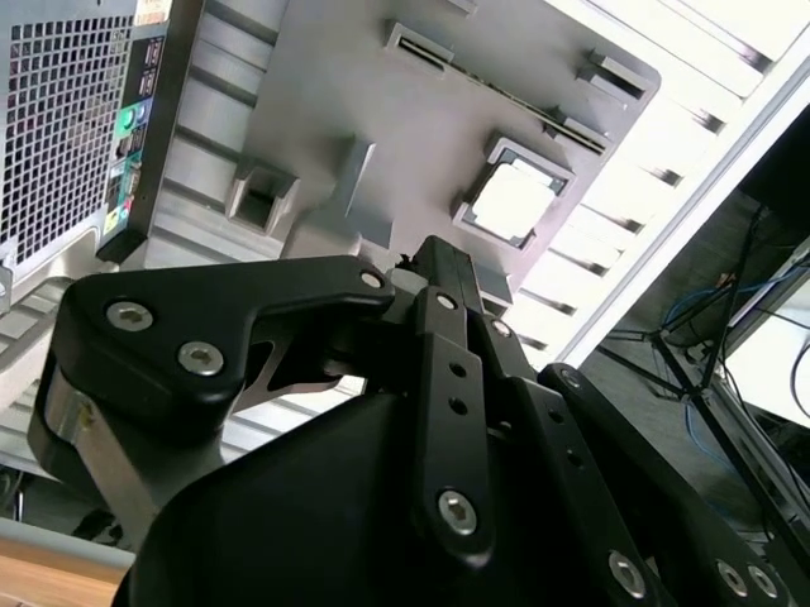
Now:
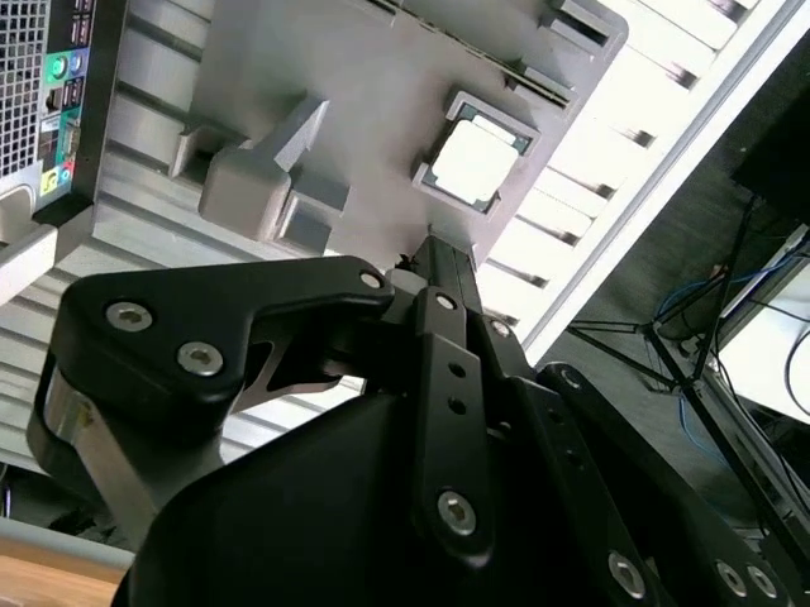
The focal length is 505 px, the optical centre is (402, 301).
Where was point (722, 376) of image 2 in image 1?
[728, 382]
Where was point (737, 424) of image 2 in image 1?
[743, 430]
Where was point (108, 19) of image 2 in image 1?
[172, 71]
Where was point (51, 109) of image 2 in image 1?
[119, 156]
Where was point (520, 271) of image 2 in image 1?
[550, 299]
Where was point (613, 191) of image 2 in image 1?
[641, 226]
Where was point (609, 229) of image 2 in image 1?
[636, 261]
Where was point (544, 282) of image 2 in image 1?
[573, 310]
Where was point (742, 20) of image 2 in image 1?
[767, 71]
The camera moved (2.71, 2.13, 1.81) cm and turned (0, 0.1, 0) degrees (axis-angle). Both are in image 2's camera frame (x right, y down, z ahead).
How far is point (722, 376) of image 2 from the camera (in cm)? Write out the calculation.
Match in image 1: (728, 382)
Lens distortion: small
Corrected for the turn = (728, 382) rotated by (0, -0.1, 0) degrees = (727, 382)
Shift in y = 382 - 376 = 6 px, too small to triangulate
Depth by eye ≈ 106.0 cm
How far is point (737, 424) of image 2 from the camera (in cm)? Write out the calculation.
Match in image 1: (743, 430)
Lens distortion: small
Corrected for the turn = (743, 430) rotated by (0, -0.1, 0) degrees = (742, 430)
Shift in y = 430 - 424 = 6 px, too small to triangulate
Depth by eye ≈ 101.4 cm
